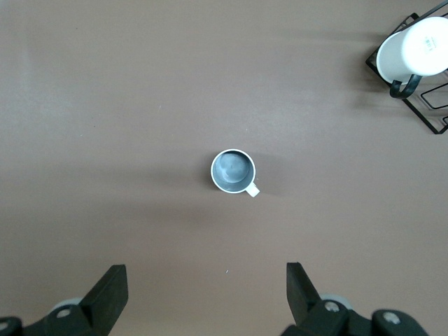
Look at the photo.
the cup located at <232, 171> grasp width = 9.3 cm
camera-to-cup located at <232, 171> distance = 59.1 cm
